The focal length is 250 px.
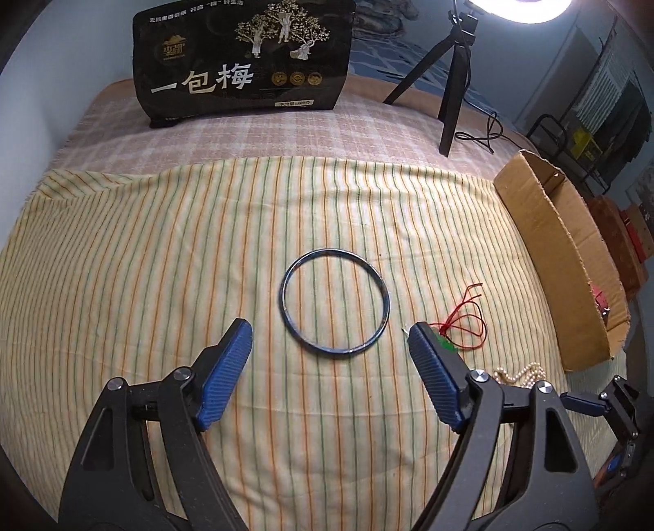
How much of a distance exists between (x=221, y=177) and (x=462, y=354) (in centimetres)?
22.6

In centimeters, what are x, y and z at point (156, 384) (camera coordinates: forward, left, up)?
(6.6, 6.1, -4.5)

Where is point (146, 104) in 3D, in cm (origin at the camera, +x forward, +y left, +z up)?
(17.9, 19.4, 16.5)

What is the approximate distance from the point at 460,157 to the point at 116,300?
15.61 inches

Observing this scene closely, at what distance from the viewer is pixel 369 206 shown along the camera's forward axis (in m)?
0.197

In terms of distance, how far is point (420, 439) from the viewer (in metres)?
0.118

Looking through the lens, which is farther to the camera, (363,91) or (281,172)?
(363,91)

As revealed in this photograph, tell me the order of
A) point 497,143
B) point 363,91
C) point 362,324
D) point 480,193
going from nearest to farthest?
point 362,324 → point 480,193 → point 363,91 → point 497,143

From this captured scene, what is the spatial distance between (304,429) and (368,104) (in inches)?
14.58

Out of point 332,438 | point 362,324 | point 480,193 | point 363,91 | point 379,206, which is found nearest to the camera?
point 332,438

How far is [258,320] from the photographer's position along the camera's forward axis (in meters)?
0.139

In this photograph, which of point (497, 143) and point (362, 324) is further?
point (497, 143)

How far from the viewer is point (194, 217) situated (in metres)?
0.160

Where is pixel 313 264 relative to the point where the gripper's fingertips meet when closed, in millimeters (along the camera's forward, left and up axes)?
(34, 9, 30)

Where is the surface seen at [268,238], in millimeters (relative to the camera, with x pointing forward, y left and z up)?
(165, 39, 13)

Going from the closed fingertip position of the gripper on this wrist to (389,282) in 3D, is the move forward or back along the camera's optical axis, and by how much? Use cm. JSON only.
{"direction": "forward", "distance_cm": 3.9}

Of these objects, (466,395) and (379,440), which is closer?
(466,395)

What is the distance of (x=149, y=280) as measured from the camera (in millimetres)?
132

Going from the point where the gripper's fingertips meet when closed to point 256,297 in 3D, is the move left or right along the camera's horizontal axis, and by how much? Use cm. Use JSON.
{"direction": "left", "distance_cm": 4.2}

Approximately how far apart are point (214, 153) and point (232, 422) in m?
0.211

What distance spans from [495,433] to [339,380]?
0.324 feet

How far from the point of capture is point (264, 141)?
0.218m

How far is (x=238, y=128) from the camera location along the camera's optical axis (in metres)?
0.224

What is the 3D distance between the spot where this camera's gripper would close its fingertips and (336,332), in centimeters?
1.8

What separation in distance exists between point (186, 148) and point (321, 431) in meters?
0.253

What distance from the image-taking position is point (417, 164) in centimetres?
24.6

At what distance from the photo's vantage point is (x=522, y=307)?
180 mm
